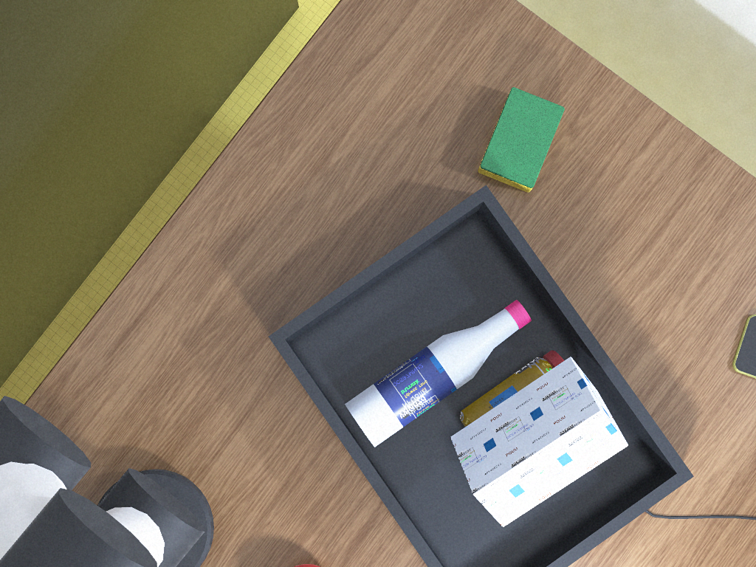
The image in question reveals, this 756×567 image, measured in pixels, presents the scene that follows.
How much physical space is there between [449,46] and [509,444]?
1.628 feet

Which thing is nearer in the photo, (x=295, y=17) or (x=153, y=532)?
(x=153, y=532)

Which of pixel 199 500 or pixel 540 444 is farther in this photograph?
pixel 199 500

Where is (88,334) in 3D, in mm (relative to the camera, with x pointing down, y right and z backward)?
(60, -341, -1616)

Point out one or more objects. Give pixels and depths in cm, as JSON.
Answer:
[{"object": "box", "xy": [537, 442], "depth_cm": 143.6}]

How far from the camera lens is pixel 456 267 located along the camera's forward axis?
162.1 cm

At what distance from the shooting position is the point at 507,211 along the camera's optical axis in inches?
64.16

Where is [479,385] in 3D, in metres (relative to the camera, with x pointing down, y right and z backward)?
(0.119, 0.119, -1.609)

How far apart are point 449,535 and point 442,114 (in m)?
0.497

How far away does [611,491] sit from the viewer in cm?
159.9

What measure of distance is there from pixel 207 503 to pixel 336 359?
0.733ft

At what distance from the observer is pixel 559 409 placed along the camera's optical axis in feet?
4.757

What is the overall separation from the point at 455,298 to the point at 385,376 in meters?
0.130

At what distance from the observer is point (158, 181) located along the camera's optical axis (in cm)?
250.4

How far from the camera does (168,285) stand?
1.621 meters

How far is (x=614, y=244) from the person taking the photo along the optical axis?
1626 mm

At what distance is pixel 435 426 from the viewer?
1605mm

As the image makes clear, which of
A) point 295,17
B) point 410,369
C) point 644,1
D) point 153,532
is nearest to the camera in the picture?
point 153,532
